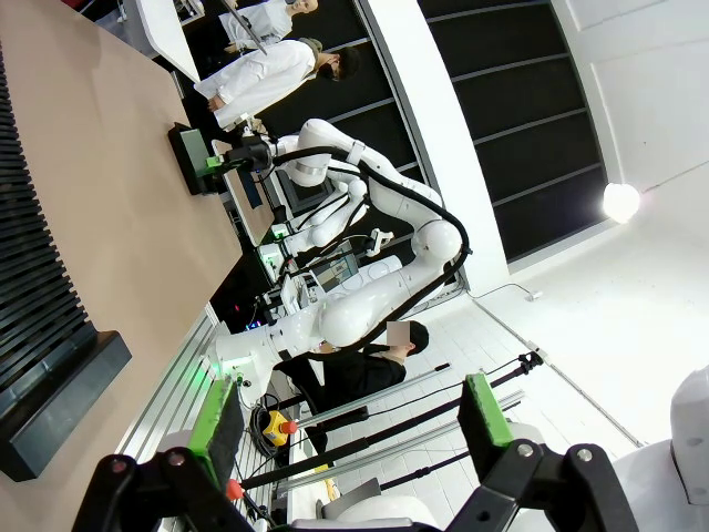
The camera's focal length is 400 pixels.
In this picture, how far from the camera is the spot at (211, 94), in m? 2.113 metres
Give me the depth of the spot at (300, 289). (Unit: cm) 276.3 centimetres
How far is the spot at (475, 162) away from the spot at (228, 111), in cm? 371.5 centimetres
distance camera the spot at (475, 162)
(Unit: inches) 198.8 inches
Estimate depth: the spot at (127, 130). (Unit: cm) 59.7 centimetres
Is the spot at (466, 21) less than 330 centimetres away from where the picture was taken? nope
